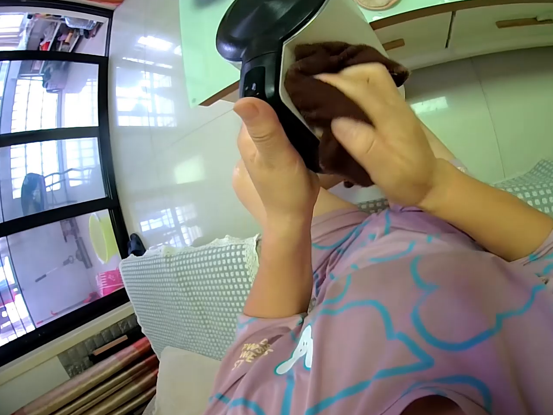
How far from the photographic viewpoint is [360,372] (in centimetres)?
17.1

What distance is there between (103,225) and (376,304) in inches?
78.50

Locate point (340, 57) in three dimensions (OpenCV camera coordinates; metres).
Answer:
(0.048, -0.121, 0.185)

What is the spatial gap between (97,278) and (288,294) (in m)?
2.325

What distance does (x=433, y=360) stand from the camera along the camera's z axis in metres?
0.149

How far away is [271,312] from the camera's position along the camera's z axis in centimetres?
30.9

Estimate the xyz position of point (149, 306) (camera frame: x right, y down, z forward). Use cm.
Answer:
(-55.7, 41.3, 98.8)

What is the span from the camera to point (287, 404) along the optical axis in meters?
0.176

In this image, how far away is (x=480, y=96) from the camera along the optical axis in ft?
1.998

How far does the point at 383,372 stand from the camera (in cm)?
16.1

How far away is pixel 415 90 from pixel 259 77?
772mm

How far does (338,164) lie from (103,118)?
200.8cm

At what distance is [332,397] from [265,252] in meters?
0.156

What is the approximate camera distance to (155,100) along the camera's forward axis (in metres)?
3.906

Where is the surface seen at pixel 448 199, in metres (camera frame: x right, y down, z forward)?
(0.155, -0.008, 0.205)

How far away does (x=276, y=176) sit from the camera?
20.3 cm

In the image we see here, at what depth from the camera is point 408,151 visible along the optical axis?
173 millimetres

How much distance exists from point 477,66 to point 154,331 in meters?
1.652
